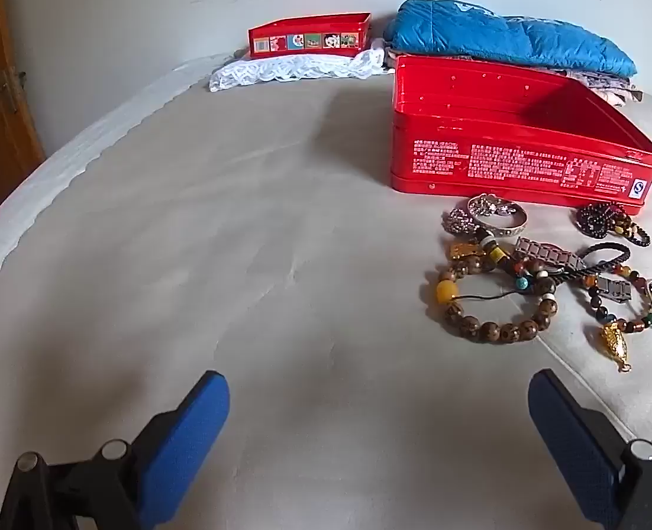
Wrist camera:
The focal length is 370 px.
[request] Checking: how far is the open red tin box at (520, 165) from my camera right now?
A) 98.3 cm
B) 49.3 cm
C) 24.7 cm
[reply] C
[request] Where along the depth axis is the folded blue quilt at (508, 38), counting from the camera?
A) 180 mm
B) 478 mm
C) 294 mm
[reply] B
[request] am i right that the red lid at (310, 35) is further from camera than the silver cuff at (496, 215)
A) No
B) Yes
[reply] B
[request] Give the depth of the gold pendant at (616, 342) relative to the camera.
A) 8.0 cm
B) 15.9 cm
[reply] B
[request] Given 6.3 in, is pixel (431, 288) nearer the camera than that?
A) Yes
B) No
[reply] B
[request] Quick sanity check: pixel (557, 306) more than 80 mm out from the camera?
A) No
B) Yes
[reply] B
